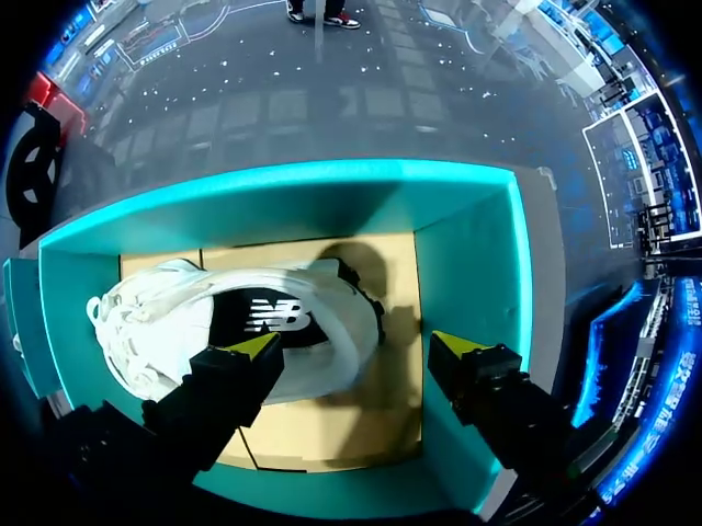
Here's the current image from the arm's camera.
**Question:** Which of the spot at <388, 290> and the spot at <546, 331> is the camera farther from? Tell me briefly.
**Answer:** The spot at <546, 331> is deeper.

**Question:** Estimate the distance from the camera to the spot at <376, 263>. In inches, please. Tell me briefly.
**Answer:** I'd estimate 8.4 inches.

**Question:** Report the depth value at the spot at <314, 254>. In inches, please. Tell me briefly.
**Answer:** Close to 8.2 inches.

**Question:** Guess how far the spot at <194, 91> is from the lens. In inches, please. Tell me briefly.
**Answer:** Somewhere near 8.2 inches.

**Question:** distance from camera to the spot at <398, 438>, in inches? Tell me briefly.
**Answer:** About 8.0 inches.

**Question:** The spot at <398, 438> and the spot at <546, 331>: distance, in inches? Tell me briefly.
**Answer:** 10.4 inches

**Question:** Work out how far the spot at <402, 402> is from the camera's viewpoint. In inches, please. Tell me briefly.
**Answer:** That's 8.2 inches.

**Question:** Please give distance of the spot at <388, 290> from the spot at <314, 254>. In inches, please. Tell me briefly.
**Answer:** Approximately 3.0 inches.

